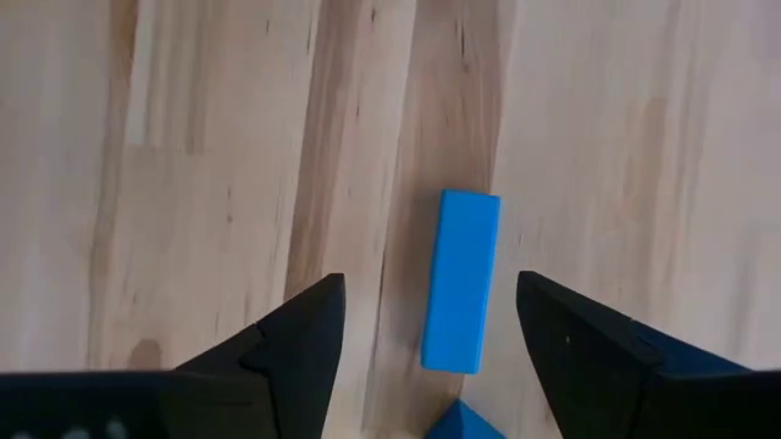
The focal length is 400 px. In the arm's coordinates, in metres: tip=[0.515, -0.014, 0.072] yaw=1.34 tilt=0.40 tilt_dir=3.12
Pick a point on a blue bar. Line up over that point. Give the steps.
Blue bar: at (461, 281)
Spot straight below the gripper: (435, 269)
Gap right in the picture ~ 0.012 m
Gap up in the picture ~ -0.006 m
Picture right, in the arm's axes = (cos(yaw), sin(yaw)) = (cos(1.34), sin(1.34)) = (0.229, 0.973)
Picture up, in the arm's axes = (-sin(yaw), cos(yaw)) = (-0.973, 0.229)
Move = gap right * picture right + gap up * picture up = 0.012 * (0.229, 0.973) + (-0.006) * (-0.973, 0.229) = (0.009, 0.010) m
Target = tip + move = (0.515, -0.014) + (0.009, 0.010) = (0.524, -0.004) m
Distance to move = sqrt(0.009**2 + 0.010**2) = 0.013 m
Already lined up (within 0.02 m)? 0.013 < 0.02, so yes
